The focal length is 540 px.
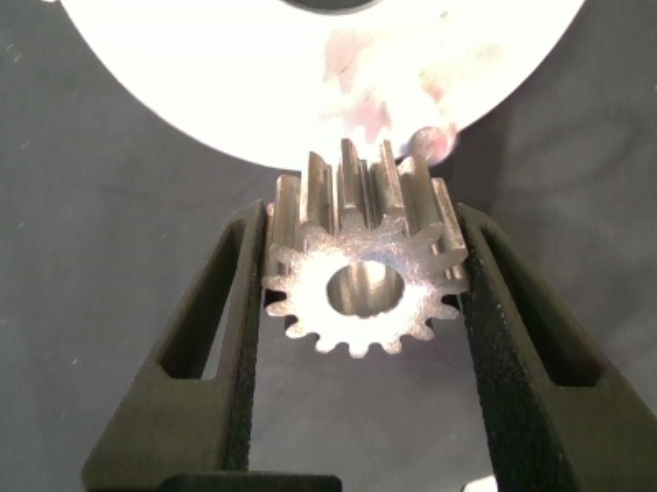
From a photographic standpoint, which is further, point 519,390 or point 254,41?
point 254,41

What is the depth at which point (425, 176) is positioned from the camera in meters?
0.110

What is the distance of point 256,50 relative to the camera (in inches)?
5.46

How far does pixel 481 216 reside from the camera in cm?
11.6

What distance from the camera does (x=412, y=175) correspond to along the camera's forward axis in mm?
113

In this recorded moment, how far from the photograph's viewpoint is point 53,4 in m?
0.133

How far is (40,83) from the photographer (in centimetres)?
14.4

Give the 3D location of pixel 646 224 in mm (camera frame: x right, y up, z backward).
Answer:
(114, 8, -194)

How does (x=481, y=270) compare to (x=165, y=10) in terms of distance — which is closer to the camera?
(x=481, y=270)

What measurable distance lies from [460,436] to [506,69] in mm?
175

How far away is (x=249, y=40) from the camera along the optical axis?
0.450 feet

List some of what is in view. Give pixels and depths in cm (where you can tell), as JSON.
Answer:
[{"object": "white round plate", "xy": [198, 91], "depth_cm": 14.3}, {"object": "short-toothed silver metal gear", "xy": [361, 264]}]

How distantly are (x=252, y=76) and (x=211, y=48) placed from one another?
13 millimetres

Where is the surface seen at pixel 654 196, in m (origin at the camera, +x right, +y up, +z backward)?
(0.113, 0.017, -0.187)

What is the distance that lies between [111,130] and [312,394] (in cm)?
13.5

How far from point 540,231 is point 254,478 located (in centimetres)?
15.9

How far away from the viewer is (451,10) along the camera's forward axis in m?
0.138
